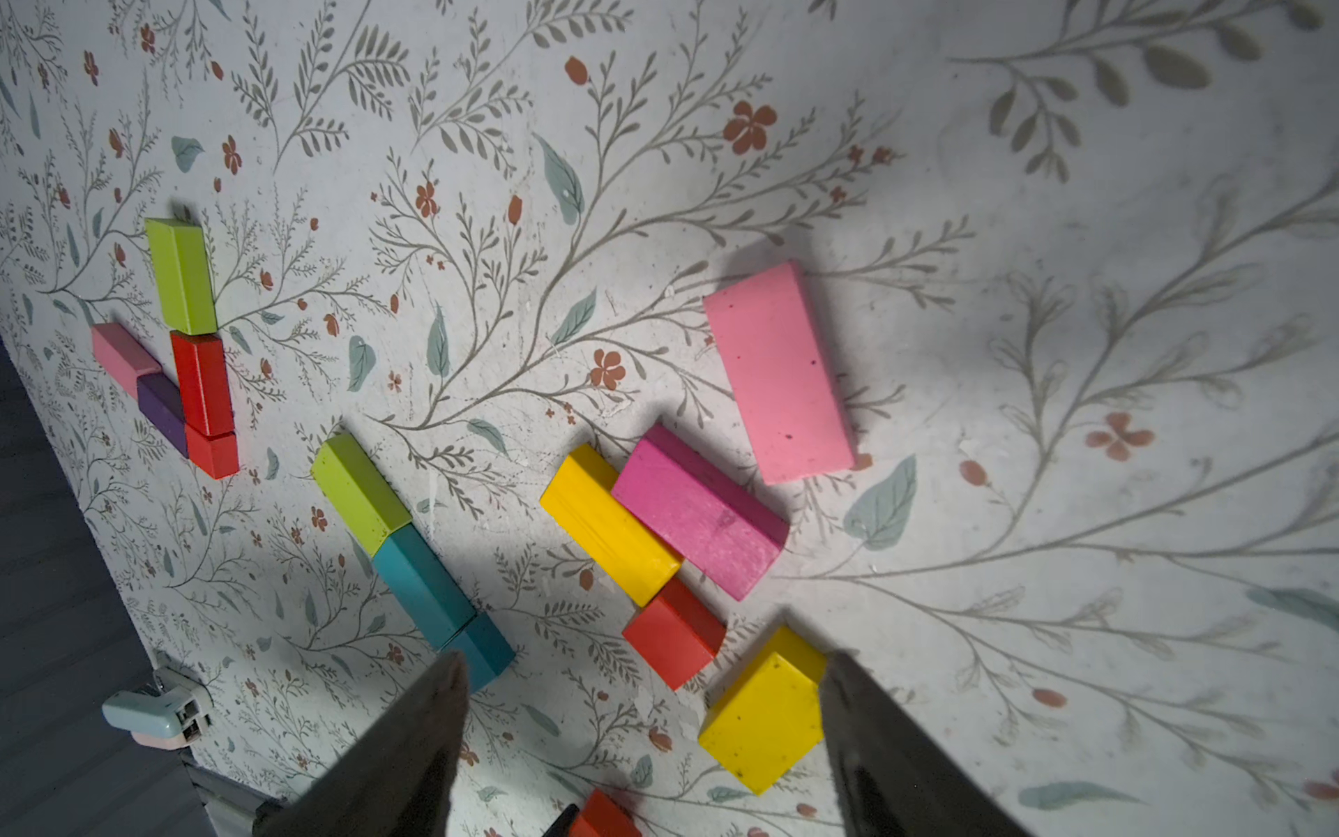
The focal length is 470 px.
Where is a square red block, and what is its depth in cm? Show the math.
Location: (676, 632)
Edge pixels: (648, 662), (704, 606)
Apparent span = √((704 − 648)² + (662 − 606)²) = 79 px
Physical span ≈ 3.2 cm
Distance = focal length × physical span ÷ apparent span = 470 × 3.2 ÷ 79 = 19.0 cm
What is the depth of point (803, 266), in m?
0.145
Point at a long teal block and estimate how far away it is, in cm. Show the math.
Location: (415, 577)
Edge pixels: (387, 538), (457, 633)
Apparent span = √((457 − 387)² + (633 − 538)²) = 118 px
Physical span ≈ 6.0 cm
Distance = focal length × physical span ÷ apparent span = 470 × 6.0 ÷ 118 = 23.9 cm
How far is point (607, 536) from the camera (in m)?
0.186
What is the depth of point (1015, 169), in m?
0.119
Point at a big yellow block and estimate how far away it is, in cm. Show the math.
Location: (625, 547)
Edge pixels: (559, 468), (668, 580)
Apparent span = √((668 − 559)² + (580 − 468)²) = 156 px
Physical span ≈ 5.9 cm
Distance = focal length × physical span ÷ apparent span = 470 × 5.9 ÷ 156 = 17.8 cm
